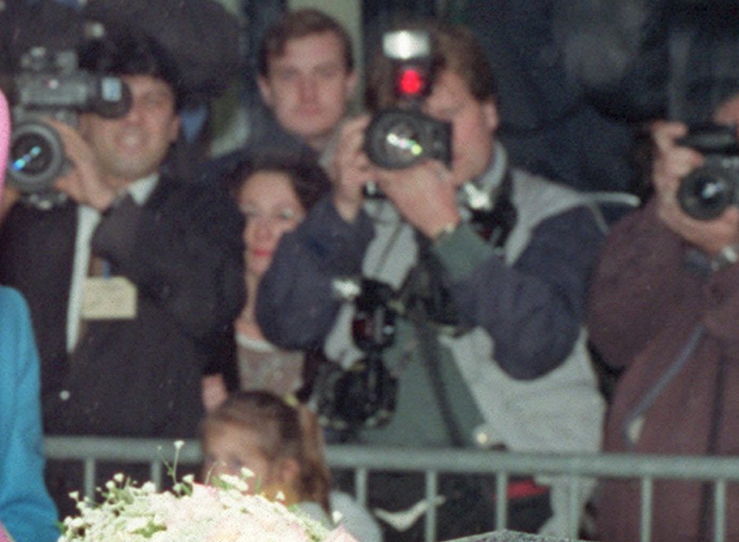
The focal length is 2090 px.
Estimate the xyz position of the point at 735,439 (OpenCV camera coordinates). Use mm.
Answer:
(756, 347, 4428)

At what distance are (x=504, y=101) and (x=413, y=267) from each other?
3.60ft

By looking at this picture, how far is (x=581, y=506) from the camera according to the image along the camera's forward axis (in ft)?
14.4

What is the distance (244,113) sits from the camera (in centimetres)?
589

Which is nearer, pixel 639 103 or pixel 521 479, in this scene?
pixel 521 479

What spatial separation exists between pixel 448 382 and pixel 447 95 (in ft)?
2.15

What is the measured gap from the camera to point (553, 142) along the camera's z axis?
544cm

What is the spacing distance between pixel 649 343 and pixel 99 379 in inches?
47.7

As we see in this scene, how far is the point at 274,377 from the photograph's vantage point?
4768mm

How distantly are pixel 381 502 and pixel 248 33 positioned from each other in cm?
225

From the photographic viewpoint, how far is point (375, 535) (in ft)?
13.5

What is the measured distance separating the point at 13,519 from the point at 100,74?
4.46 ft

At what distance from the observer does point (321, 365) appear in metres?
4.60

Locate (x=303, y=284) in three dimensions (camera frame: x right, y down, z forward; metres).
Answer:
(-0.14, 0.03, 4.60)

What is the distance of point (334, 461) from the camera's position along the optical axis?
13.9 feet

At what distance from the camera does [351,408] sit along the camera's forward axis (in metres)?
4.49

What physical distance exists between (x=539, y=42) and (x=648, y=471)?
168 cm

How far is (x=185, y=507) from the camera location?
1.83 m

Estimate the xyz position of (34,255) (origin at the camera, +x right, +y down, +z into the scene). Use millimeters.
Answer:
(-763, -34, 4727)
